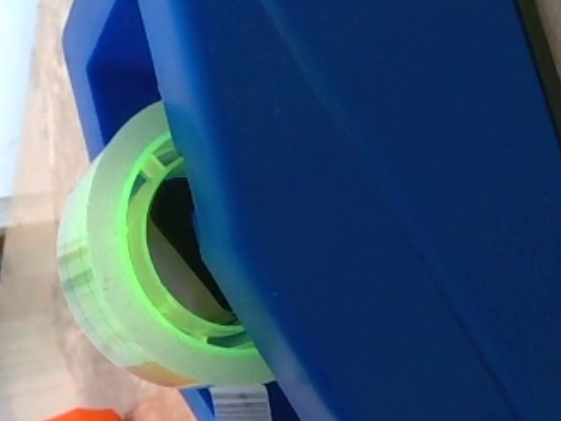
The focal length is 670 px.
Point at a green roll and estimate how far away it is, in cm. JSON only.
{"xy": [128, 270], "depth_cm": 9.3}
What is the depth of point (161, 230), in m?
0.097
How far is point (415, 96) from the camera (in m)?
0.098
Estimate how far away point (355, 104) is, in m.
0.094
